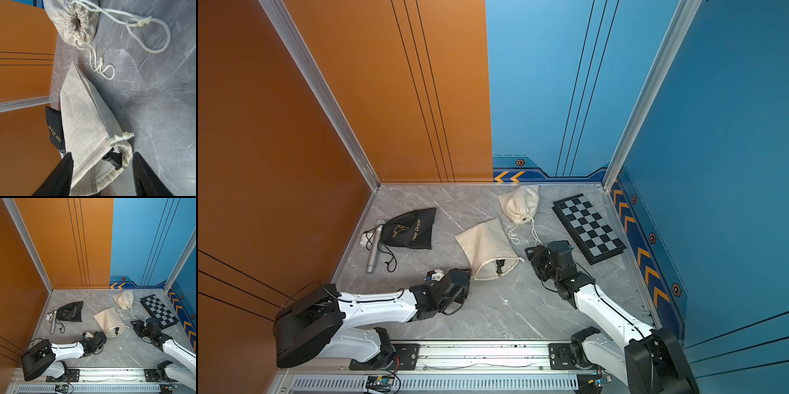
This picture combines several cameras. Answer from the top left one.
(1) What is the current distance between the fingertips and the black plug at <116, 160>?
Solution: about 126 millimeters
